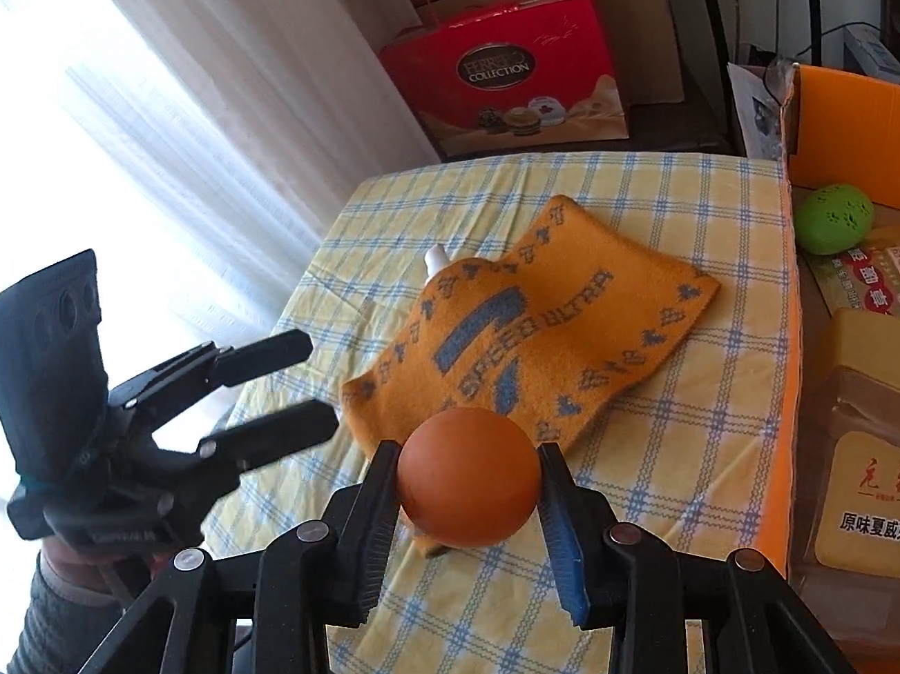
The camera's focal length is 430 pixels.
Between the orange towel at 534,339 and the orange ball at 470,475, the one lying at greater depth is the orange towel.
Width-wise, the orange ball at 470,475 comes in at 3 centimeters.
